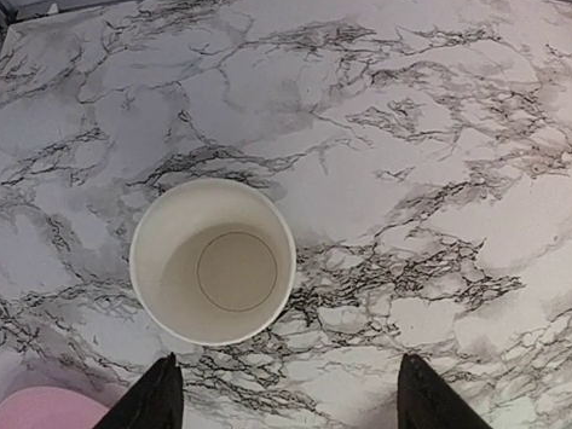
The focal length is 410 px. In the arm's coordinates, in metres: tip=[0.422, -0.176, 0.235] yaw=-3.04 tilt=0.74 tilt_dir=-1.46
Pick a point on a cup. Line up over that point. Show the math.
Cup: at (212, 248)
Where the gripper would land: (293, 320)
Offset right in the picture ≈ -0.063 m
Offset up in the picture ≈ 0.058 m
Picture right, in the arm's axes = (cos(yaw), sin(yaw)) = (cos(-3.04), sin(-3.04)) = (-0.995, -0.101)
Picture up, in the arm's axes = (-sin(yaw), cos(yaw)) = (0.101, -0.995)
Move = offset right × picture right + offset up × picture up = -0.063 × (-0.995, -0.101) + 0.058 × (0.101, -0.995) = (0.069, -0.051) m
Goal = tip + move = (0.422, -0.176) + (0.069, -0.051) = (0.491, -0.227) m
Length of the move = √(0.069² + (-0.051)²) = 0.086 m
Lined up to begin with (within 0.02 m)? 0.086 ≥ 0.02, so no
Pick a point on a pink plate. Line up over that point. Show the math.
Pink plate: at (42, 417)
Where the gripper would land: (293, 320)
Offset right in the picture ≈ -0.226 m
Offset up in the picture ≈ -0.107 m
Picture right, in the arm's axes = (cos(yaw), sin(yaw)) = (cos(-3.04), sin(-3.04)) = (-0.995, -0.101)
Picture up, in the arm's axes = (-sin(yaw), cos(yaw)) = (0.101, -0.995)
Move = offset right × picture right + offset up × picture up = -0.226 × (-0.995, -0.101) + (-0.107) × (0.101, -0.995) = (0.214, 0.129) m
Goal = tip + move = (0.422, -0.176) + (0.214, 0.129) = (0.636, -0.047) m
Length of the move = √(0.214² + 0.129²) = 0.250 m
Lined up to begin with (within 0.02 m)? 0.250 ≥ 0.02, so no
